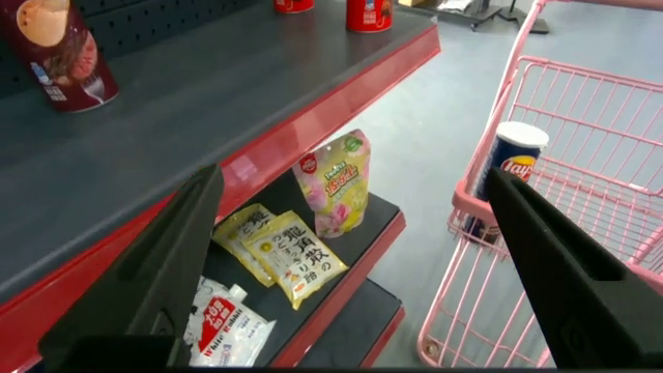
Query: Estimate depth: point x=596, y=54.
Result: 271.4 centimetres.
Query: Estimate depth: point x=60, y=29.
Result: 31.4 centimetres.
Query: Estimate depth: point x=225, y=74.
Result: 39.8 centimetres.
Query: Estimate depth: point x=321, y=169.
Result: 65.6 centimetres.
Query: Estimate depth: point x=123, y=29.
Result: 45.8 centimetres.
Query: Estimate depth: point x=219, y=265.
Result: 70.0 centimetres.
